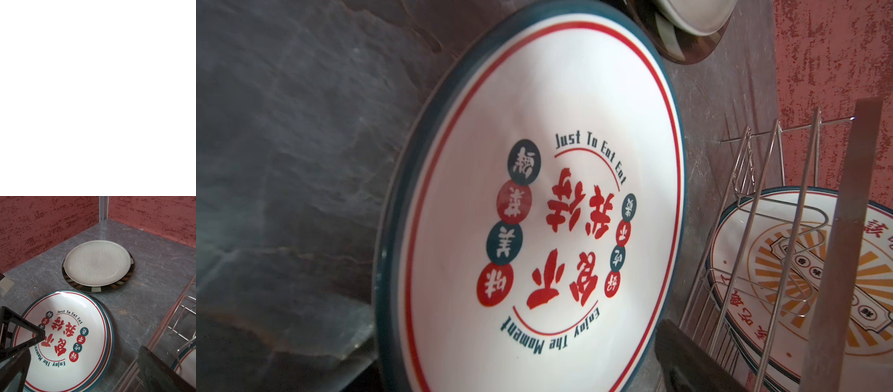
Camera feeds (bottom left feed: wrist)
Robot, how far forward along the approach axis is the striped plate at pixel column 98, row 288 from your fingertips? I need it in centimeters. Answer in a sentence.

To be level with the striped plate at pixel column 98, row 288, the gripper must still advance 20.0 cm.

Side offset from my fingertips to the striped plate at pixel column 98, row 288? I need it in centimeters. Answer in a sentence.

The side offset from the fingertips to the striped plate at pixel column 98, row 288 works out to 4.6 cm to the right.

